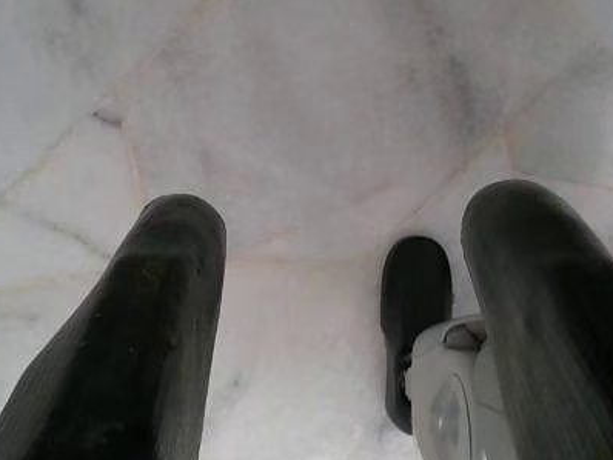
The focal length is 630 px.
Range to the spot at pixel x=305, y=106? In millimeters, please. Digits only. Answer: 645
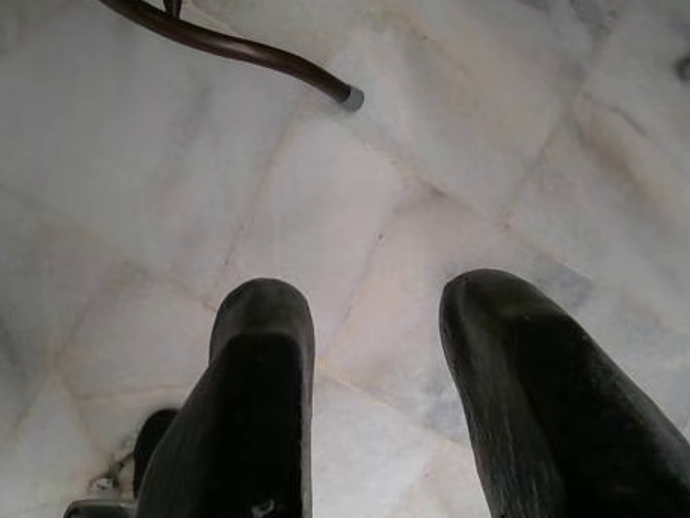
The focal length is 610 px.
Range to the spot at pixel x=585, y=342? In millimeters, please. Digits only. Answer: 97
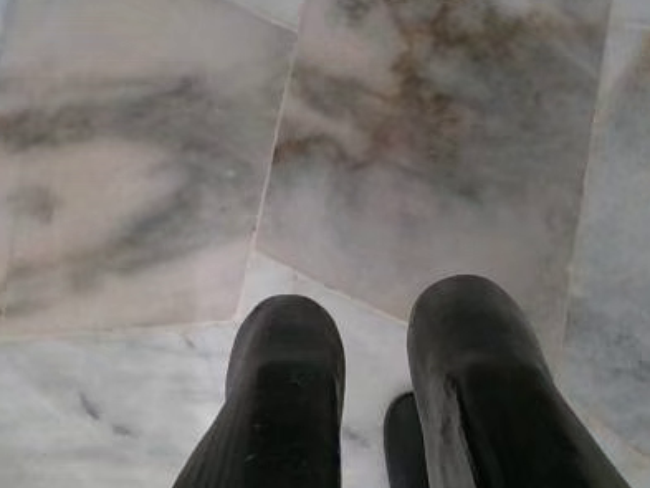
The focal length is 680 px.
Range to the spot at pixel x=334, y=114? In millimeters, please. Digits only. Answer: 698
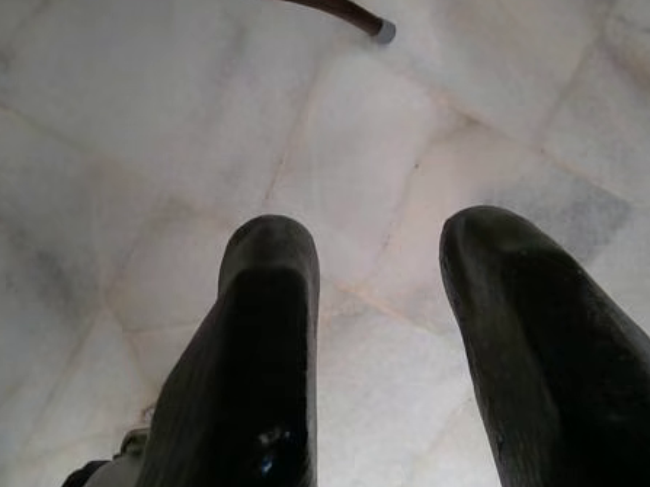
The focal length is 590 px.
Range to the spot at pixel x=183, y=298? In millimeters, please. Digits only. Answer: 665
